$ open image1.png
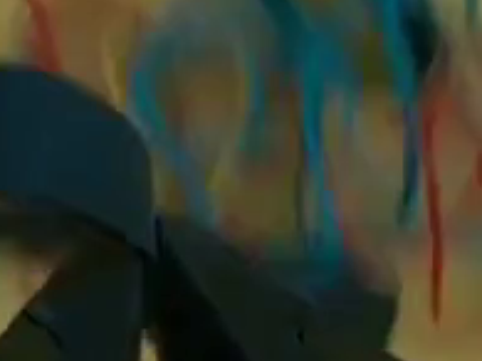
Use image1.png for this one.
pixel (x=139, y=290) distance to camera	8.3cm
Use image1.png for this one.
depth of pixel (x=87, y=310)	7.5cm
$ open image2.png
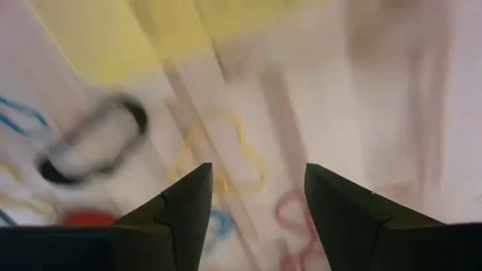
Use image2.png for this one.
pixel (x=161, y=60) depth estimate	18.5cm
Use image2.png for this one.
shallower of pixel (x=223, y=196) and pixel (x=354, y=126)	pixel (x=354, y=126)
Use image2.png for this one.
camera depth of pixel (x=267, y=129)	19.9cm
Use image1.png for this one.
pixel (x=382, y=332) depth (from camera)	20.2cm
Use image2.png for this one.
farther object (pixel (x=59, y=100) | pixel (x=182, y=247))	pixel (x=59, y=100)
